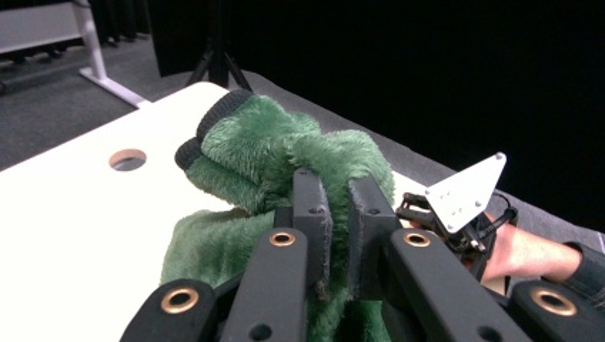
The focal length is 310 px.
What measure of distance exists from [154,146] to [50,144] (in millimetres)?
1177

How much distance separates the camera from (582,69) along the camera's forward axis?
2.845 feet

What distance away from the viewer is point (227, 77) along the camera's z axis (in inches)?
64.82

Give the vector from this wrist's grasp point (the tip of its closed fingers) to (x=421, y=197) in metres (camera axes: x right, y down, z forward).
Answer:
(0.139, 0.025, 0.274)

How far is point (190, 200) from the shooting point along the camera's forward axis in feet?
1.315

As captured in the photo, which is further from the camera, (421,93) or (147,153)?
(421,93)

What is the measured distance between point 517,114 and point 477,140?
0.149 metres

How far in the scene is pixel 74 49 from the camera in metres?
1.856

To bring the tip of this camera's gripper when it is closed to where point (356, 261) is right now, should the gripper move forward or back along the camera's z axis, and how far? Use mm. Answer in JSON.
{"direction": "back", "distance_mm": 30}

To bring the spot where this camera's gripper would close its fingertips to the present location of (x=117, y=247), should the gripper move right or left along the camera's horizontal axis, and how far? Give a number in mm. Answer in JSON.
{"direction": "left", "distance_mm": 211}

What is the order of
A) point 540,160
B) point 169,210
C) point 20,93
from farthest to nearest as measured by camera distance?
1. point 20,93
2. point 540,160
3. point 169,210

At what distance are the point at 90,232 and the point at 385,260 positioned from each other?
1.221 feet

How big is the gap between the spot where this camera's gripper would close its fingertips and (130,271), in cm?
29.5

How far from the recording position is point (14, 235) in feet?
1.059

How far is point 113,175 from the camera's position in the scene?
405 millimetres

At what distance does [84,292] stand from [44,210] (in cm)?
12.4

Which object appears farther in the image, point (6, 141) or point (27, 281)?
point (6, 141)

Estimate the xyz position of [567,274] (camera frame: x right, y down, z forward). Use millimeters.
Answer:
(306, 119, 355)

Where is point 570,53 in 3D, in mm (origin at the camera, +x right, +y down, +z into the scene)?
(749, -330, 861)

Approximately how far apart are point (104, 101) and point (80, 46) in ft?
2.035

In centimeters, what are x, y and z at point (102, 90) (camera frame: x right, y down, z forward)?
(-105.7, -42.6, 161.9)

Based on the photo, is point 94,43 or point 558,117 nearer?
point 558,117

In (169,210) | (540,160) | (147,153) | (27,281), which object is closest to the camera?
(27,281)

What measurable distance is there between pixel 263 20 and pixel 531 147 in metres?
1.154

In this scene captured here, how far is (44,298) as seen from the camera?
28.6 centimetres

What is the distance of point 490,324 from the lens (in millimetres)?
49

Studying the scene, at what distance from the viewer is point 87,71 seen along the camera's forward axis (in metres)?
1.667
